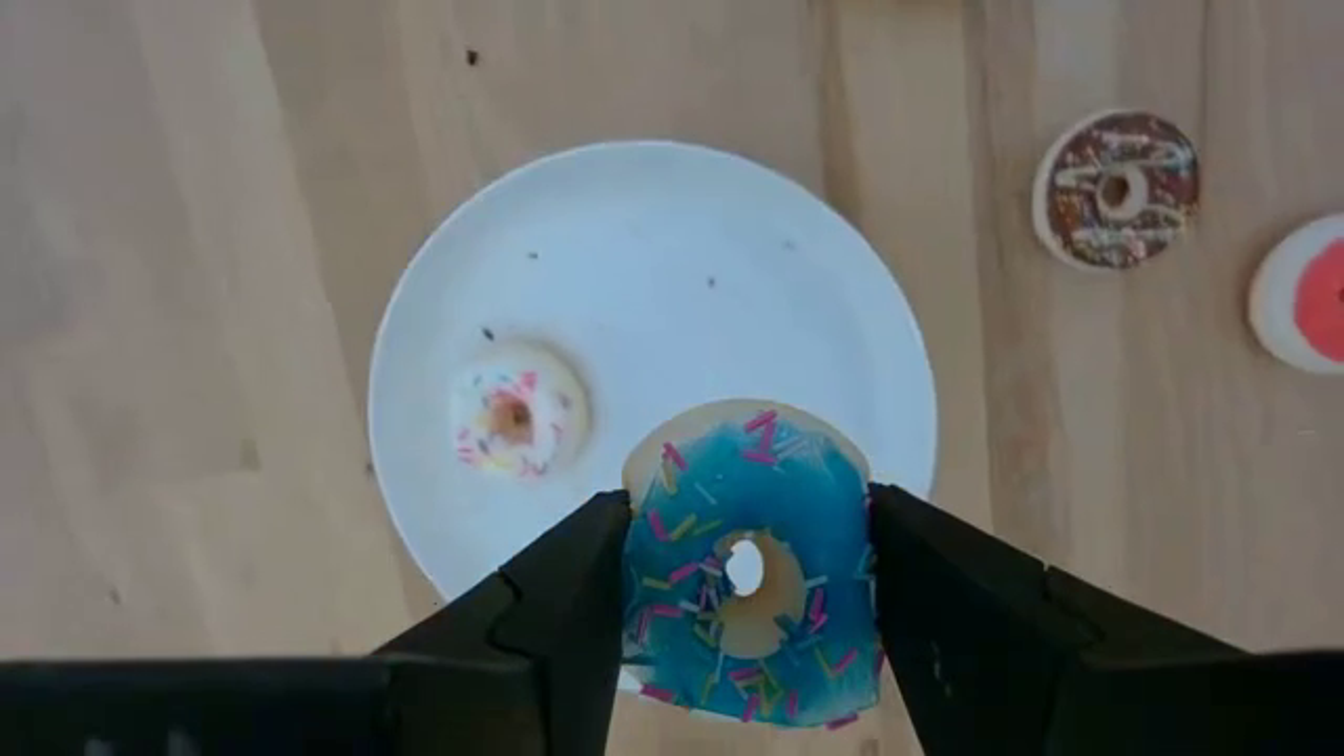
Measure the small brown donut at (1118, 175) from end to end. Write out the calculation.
True span ~ 4.7 cm
Edges: (1116, 112), (1116, 267)
Span in the image = 267 - 112 = 155 px
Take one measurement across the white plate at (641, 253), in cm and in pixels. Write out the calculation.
True span ~ 18.4 cm
Edges: (370, 406), (898, 287)
Span in the image = sqrt((898 - 370)**2 + (406 - 287)**2) = 541 px
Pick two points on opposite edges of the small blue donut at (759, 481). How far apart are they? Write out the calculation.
True span ~ 3.3 cm
Edges: (626, 568), (870, 568)
Span in the image = 870 - 626 = 244 px
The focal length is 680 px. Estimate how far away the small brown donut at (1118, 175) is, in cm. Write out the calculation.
Depth = focal length * true span / span in the image = 680 * 4.7 / 155 = 20.6 cm
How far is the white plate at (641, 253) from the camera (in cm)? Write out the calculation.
Depth = focal length * true span / span in the image = 680 * 18.4 / 541 = 23.1 cm
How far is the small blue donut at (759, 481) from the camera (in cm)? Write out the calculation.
Depth = focal length * true span / span in the image = 680 * 3.3 / 244 = 9.2 cm
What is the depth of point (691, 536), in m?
0.091
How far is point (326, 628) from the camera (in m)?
0.287
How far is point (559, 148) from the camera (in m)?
0.236
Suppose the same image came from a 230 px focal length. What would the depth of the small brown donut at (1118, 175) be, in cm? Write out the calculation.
Depth = focal length * true span / span in the image = 230 * 4.7 / 155 = 7.0 cm
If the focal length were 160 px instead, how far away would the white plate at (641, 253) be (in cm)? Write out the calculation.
Depth = focal length * true span / span in the image = 160 * 18.4 / 541 = 5.4 cm
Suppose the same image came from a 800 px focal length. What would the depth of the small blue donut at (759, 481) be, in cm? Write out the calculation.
Depth = focal length * true span / span in the image = 800 * 3.3 / 244 = 10.8 cm
